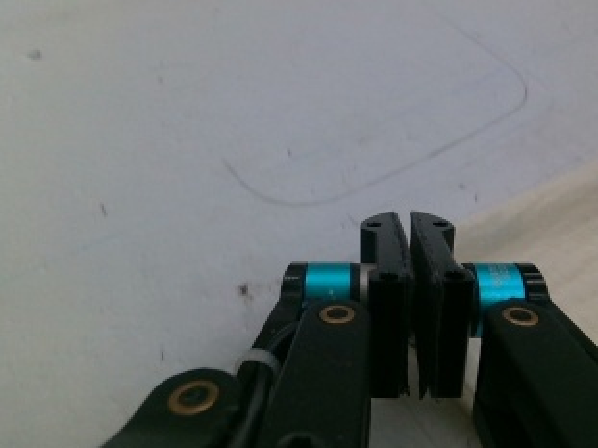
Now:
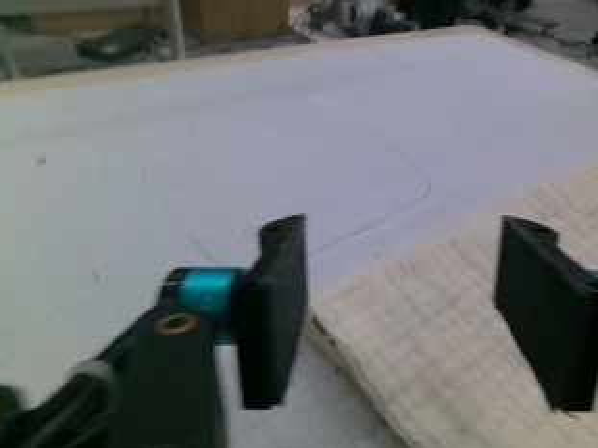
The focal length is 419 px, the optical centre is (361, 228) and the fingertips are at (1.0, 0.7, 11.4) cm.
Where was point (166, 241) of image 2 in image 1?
[190, 163]
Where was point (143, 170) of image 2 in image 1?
[158, 67]
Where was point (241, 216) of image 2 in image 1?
[284, 129]
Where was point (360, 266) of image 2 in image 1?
[441, 200]
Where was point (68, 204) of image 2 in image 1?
[69, 113]
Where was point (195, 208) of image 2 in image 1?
[225, 119]
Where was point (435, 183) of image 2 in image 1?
[534, 87]
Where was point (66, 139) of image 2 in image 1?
[64, 26]
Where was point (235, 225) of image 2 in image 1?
[277, 142]
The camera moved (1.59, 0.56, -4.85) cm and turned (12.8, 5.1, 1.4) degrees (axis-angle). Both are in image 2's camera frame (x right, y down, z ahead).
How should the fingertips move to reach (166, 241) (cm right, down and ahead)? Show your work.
Match in image 1: (190, 163)
Lens distortion: small
With the camera's turn undone = (190, 163) rotated by (-12.8, -5.1, -1.4) degrees = (146, 261)
Parallax in x = 146 - 166 = -20 px
Pixels from centre = 146 - 361 = -215 px
Depth = (focal length * move right - pixels from centre * move ahead) / parallax = (419 * 1.59 - (-215) * (-4.85)) / (-20) = (666.21 - 1042.75) / (-20) = -376.54 / (-20) = 18.8 cm
Right of the camera = (x - centre x) * depth / focal length = (166 - 361) * 18.8 / 419 = -8.7 cm
Down from the camera = (y - centre y) * depth / focal length = (241 - 228) * 18.8 / 419 = 0.6 cm
Offset = (right, down, depth) - fingertips = (-8.7, 0.6, 18.8) - (1.0, 0.7, 11.4) = (-9.7, -0.1, 7.4) cm
Between the fingers? no
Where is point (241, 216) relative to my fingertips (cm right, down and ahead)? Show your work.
Match in image 1: (284, 129)
Lens distortion: small
With the camera's turn undone = (284, 129) rotated by (-12.8, -5.1, -1.4) degrees = (246, 226)
Parallax in y = 226 - 216 = 10 px
Pixels from centre = 226 - 228 = -2 px
Depth = (focal length * move down - pixels from centre * move ahead) / parallax = (419 * 0.56 - (-2) * (-4.85)) / 10 = (234.64 - 9.7) / 10 = 224.94 / 10 = 22.5 cm
Right of the camera = (x - centre x) * depth / focal length = (241 - 361) * 22.5 / 419 = -6.4 cm
Down from the camera = (y - centre y) * depth / focal length = (216 - 228) * 22.5 / 419 = -0.6 cm
Offset = (right, down, depth) - fingertips = (-6.4, -0.6, 22.5) - (1.0, 0.7, 11.4) = (-7.4, -1.3, 11.1) cm
Between the fingers? no
